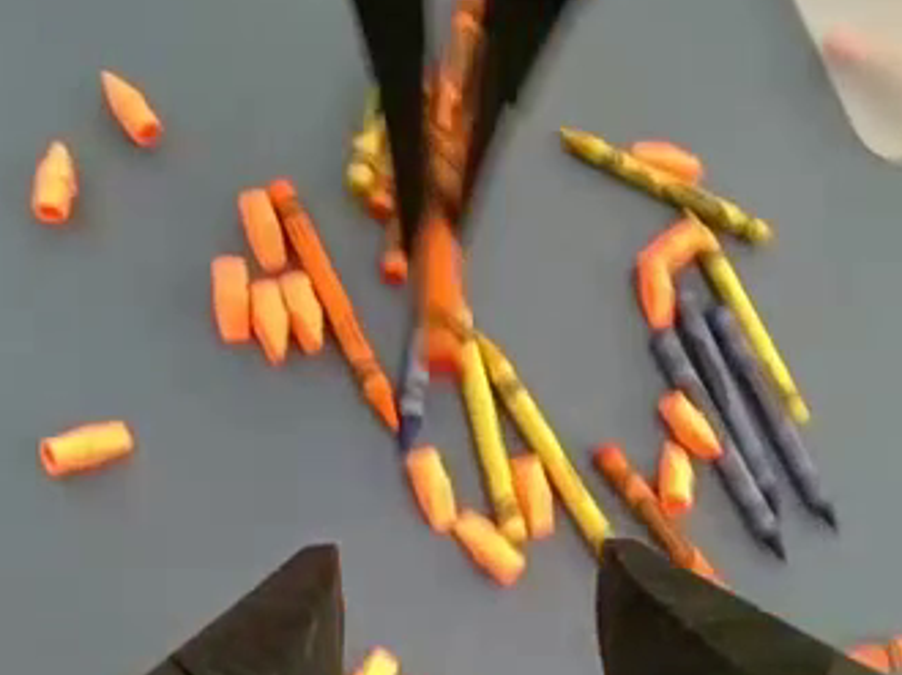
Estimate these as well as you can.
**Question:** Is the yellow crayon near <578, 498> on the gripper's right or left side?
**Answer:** right

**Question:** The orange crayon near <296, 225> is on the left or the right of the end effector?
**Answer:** left

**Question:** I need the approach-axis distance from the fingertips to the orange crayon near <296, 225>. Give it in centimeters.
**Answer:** 20.4

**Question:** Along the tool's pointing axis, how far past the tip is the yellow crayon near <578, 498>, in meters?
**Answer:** 0.174

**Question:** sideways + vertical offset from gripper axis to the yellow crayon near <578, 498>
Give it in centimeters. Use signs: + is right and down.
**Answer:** (5.4, 6.5)

